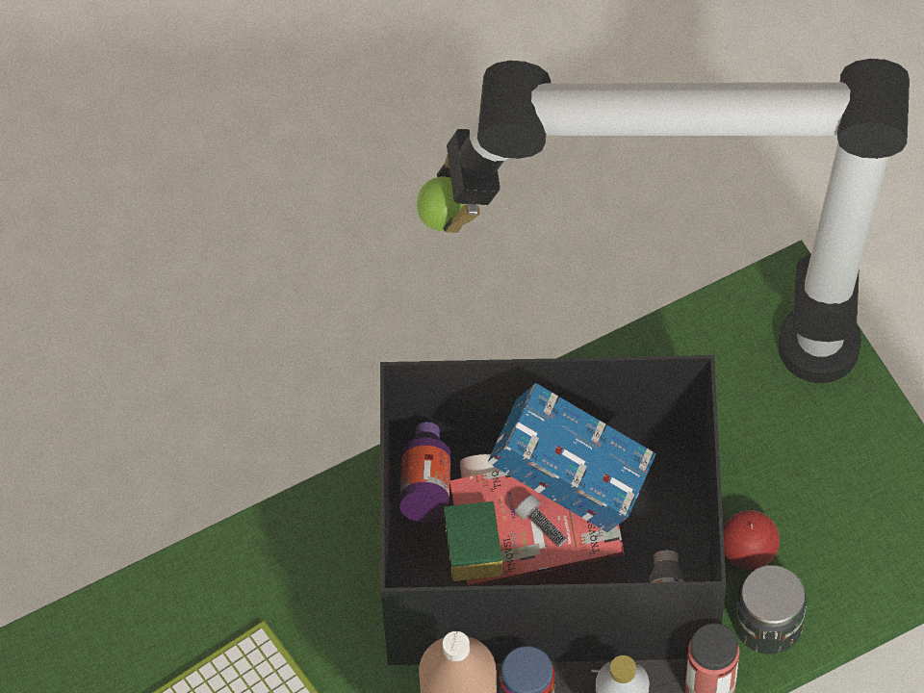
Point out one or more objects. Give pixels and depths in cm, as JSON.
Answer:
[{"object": "bolt", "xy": [539, 519], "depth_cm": 442.4}, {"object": "sponge", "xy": [473, 541], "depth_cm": 439.2}]

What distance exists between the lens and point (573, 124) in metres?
4.194

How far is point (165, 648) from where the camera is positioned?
4.501 m

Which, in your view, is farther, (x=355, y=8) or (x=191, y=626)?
(x=355, y=8)

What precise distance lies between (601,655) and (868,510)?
388 mm

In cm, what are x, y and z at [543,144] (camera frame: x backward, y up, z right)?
(-421.2, 23.0, 9.3)

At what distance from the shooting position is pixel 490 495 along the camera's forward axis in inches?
175.87

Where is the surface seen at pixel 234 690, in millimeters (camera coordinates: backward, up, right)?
(-4455, -414, -274)

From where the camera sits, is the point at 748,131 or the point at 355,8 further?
the point at 355,8

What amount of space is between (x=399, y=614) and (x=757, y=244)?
1339 mm

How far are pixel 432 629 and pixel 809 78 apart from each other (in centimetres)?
155.0

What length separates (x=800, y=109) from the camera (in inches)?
163.00

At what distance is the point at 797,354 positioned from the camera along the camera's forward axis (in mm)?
4631

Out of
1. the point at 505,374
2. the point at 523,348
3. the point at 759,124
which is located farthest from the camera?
the point at 523,348

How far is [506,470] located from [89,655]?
567mm

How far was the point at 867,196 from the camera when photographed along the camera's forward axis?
427.6 centimetres

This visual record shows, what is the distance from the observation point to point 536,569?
4.431 metres

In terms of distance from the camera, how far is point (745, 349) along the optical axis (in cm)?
467.5
